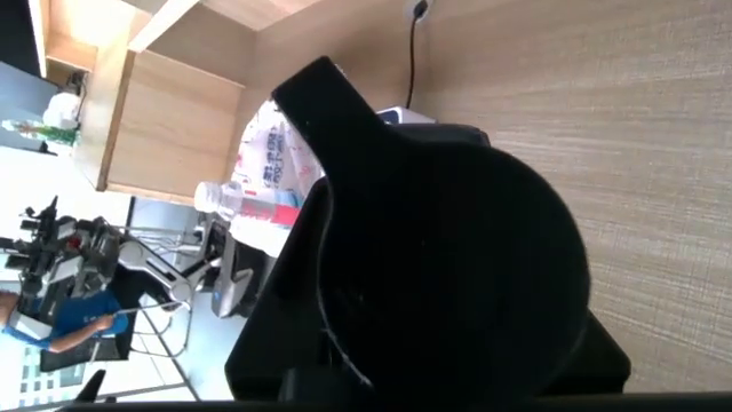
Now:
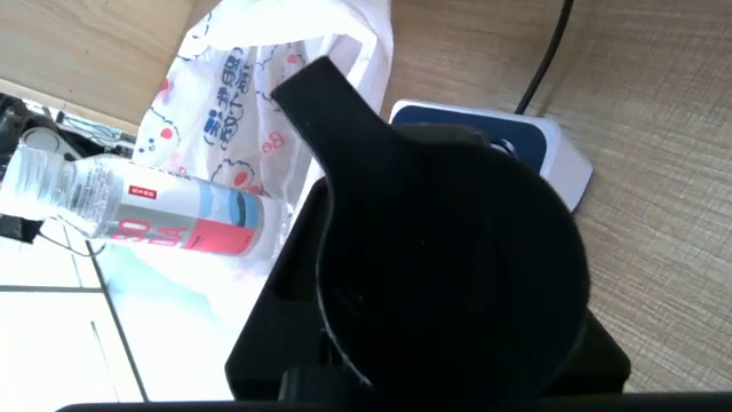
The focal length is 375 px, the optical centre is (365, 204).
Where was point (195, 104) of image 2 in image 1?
[256, 166]
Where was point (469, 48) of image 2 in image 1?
[386, 91]
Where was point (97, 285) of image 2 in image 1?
[180, 380]
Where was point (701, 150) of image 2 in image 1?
[468, 102]
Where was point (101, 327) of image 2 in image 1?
out of view
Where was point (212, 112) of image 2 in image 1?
[266, 167]
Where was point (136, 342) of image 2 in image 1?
out of view
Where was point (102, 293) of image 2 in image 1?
[185, 386]
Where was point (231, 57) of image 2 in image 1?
[270, 134]
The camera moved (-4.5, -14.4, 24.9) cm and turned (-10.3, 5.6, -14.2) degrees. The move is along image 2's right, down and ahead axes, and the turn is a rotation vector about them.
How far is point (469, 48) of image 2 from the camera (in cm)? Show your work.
Same point in image 1: (386, 91)
Lens distortion: small
With the camera's turn undone = (386, 91) rotated by (10.3, -5.6, 14.2) degrees = (387, 19)
Parallax in x = 387 - 469 = -82 px
Pixels from centre = 387 - 365 = 22 px
Depth = (focal length * move right - pixels from centre * move ahead) / parallax = (375 * (-4.5) - 22 * 24.9) / (-82) = (-1687.5 - 547.8) / (-82) = -2235.3 / (-82) = 27.3 cm
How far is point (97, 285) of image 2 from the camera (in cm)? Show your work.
Same point in image 1: (180, 380)
Lens distortion: small
With the camera's turn undone = (180, 380) rotated by (10.3, -5.6, 14.2) degrees = (114, 258)
Parallax in y = 258 - 285 = -27 px
Pixels from centre = 258 - 204 = 54 px
Depth = (focal length * move down - pixels from centre * move ahead) / parallax = (375 * (-14.4) - 54 * 24.9) / (-27) = (-5400 - 1344.6) / (-27) = -6744.6 / (-27) = 249.8 cm
